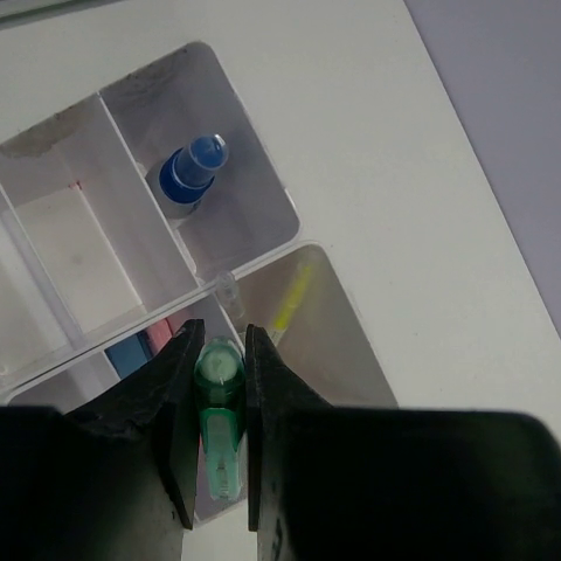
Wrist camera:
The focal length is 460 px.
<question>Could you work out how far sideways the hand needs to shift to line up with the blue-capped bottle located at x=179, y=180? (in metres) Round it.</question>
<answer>0.02 meters to the left</answer>
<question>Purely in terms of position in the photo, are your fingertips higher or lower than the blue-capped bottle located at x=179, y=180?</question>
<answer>lower</answer>
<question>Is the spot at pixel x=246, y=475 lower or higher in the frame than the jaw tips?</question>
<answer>lower</answer>
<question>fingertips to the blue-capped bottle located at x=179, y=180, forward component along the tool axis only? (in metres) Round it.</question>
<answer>about 0.08 meters</answer>
